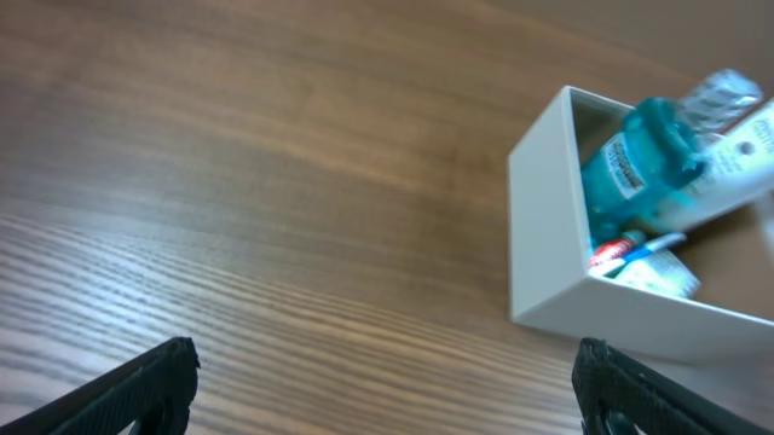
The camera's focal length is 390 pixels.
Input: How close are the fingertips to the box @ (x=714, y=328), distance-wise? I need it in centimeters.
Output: 29.4 cm
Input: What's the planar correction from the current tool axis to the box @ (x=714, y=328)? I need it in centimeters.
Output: 23.0 cm to the right, 11.7 cm down
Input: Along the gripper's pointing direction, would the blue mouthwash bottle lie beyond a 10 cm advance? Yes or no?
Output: yes
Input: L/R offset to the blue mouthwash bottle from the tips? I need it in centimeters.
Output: 19.8 cm to the right
